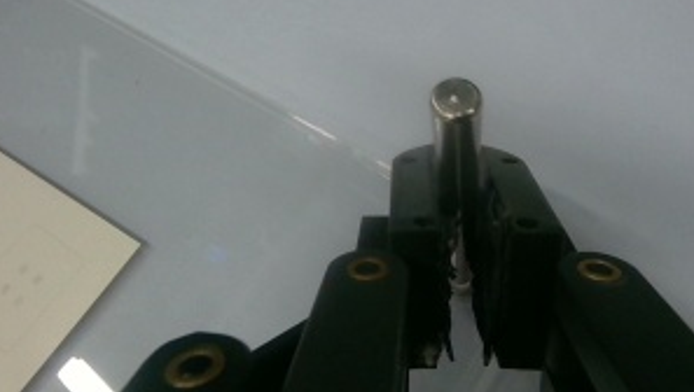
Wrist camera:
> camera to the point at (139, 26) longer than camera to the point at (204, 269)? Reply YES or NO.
YES
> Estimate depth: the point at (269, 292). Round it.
5 inches
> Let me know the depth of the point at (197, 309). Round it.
5 inches
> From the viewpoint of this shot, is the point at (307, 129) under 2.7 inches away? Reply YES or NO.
NO
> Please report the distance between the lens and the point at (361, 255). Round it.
3 inches
